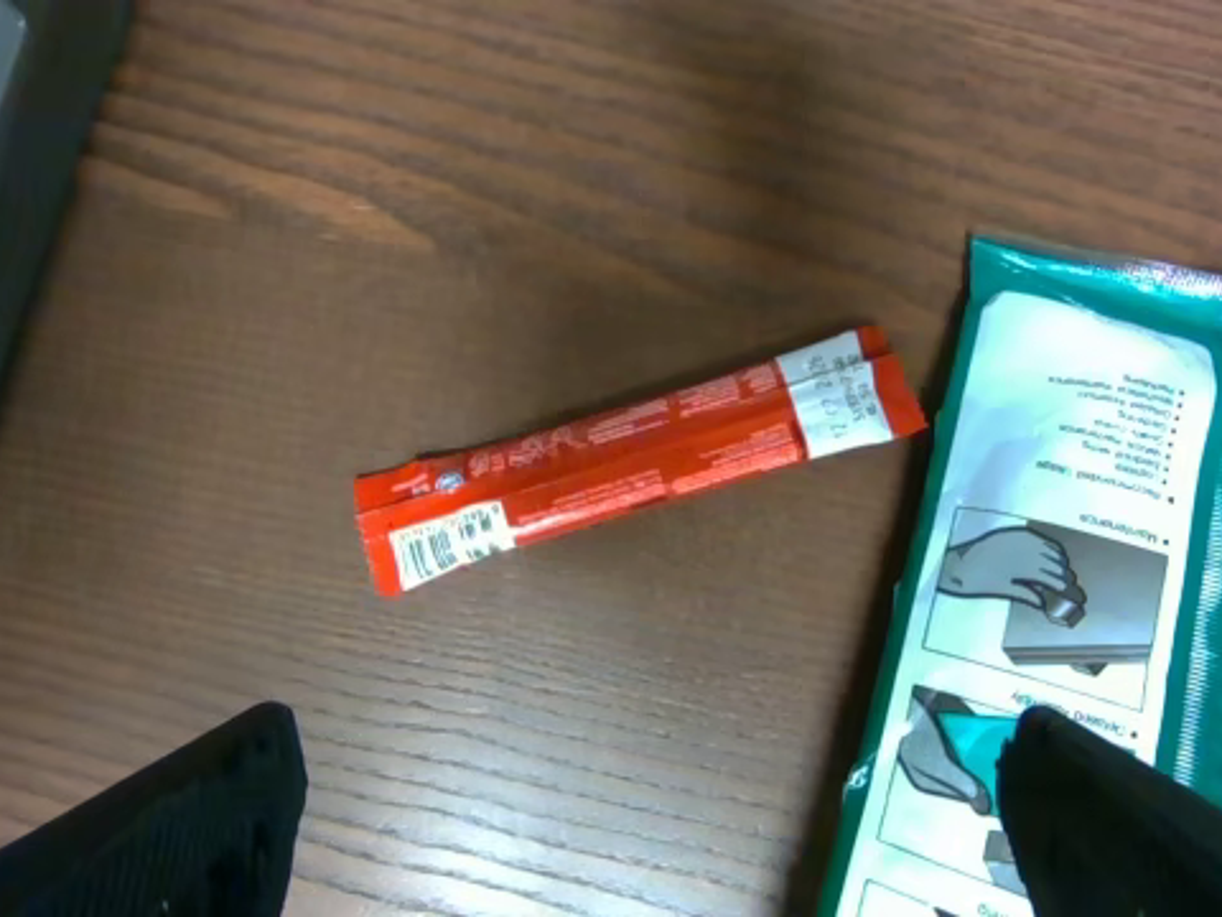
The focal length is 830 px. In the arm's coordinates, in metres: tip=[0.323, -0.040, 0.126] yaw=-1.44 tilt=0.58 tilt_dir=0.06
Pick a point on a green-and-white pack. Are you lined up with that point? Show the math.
Green-and-white pack: at (1179, 571)
Going straight down, the gripper lands at: (615, 640)
Gap right in the image ≈ 0.136 m
Gap up in the image ≈ 0.020 m
Image right, in the arm's axes = (cos(yaw), sin(yaw)) = (cos(-1.44), sin(-1.44)) = (0.130, -0.991)
Image up, in the arm's axes = (-sin(yaw), cos(yaw)) = (0.991, 0.130)
Move = gap right * image right + gap up * image up = 0.136 * (0.130, -0.991) + 0.020 * (0.991, 0.130) = (0.038, -0.132) m
Goal = tip + move = (0.323, -0.040) + (0.038, -0.132) = (0.361, -0.172) m
Distance to move = sqrt(0.038^2 + (-0.132)^2) = 0.137 m
Lined up (within 0.02 m)? 0.137 >= 0.02, so no
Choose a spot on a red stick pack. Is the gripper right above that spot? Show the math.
Red stick pack: at (454, 508)
Going straight down, the gripper lands at: (615, 640)
Gap right in the image ≈ -0.046 m
Gap up in the image ≈ 0.035 m
Image right, in the arm's axes = (cos(yaw), sin(yaw)) = (cos(-1.44), sin(-1.44)) = (0.130, -0.991)
Image up, in the arm's axes = (-sin(yaw), cos(yaw)) = (0.991, 0.130)
Move = gap right * image right + gap up * image up = -0.046 * (0.130, -0.991) + 0.035 * (0.991, 0.130) = (0.029, 0.050) m
Goal = tip + move = (0.323, -0.040) + (0.029, 0.050) = (0.352, 0.010) m
Distance to move = sqrt(0.029^2 + 0.050^2) = 0.058 m
Lined up (within 0.02 m)? 0.058 >= 0.02, so no
